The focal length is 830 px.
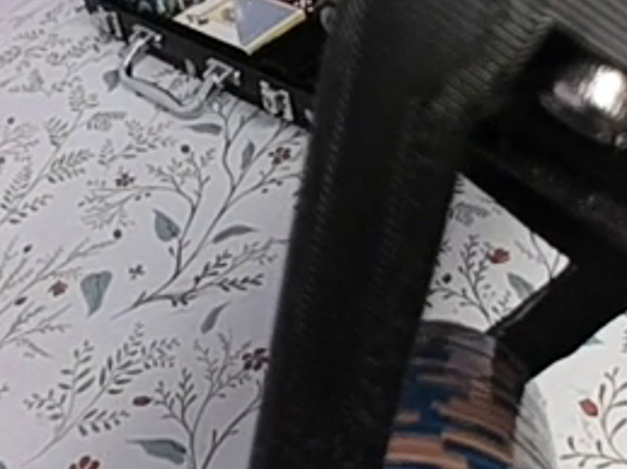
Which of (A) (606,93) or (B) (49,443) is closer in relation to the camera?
(A) (606,93)

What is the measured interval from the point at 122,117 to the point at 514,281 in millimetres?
317

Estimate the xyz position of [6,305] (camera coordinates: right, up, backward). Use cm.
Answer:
(-18.4, -4.5, -47.4)

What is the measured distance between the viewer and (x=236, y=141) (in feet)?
1.822

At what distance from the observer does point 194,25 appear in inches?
24.46

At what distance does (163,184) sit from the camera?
1.748ft

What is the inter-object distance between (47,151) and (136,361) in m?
0.218

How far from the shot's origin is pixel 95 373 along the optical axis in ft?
1.408

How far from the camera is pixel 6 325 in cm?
46.3

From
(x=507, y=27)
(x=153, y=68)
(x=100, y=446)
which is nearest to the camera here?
(x=507, y=27)

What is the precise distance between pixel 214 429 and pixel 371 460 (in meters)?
0.346

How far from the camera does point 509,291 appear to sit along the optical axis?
1.403 feet

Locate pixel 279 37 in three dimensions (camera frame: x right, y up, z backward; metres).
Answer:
(-0.026, 0.145, -0.597)

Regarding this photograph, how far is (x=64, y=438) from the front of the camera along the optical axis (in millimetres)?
403

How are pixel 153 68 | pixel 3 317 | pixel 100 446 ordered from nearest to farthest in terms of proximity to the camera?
pixel 100 446 → pixel 3 317 → pixel 153 68

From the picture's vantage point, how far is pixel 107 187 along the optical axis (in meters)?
0.539

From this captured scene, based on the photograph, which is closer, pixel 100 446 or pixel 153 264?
pixel 100 446

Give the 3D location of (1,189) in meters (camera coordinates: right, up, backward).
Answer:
(-0.220, 0.028, -0.555)

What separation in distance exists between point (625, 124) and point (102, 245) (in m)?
0.475

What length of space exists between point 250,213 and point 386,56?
0.452m

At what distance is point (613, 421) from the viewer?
0.362m
